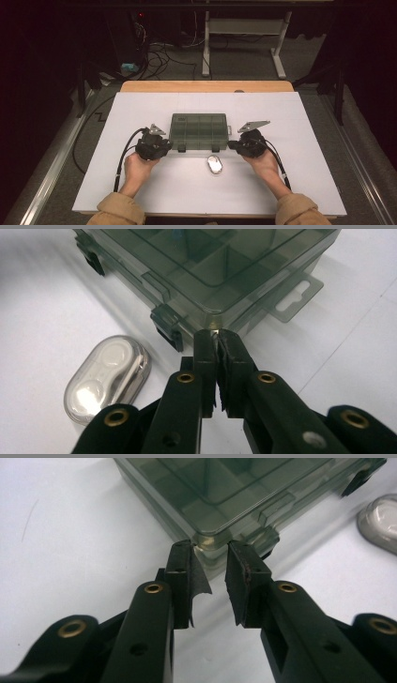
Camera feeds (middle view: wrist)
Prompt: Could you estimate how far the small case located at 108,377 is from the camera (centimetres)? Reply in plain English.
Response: Looking through the camera, the small case located at 108,377 is about 13.2 cm away.

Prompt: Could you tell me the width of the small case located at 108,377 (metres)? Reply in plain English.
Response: The small case located at 108,377 measures 0.043 m across.

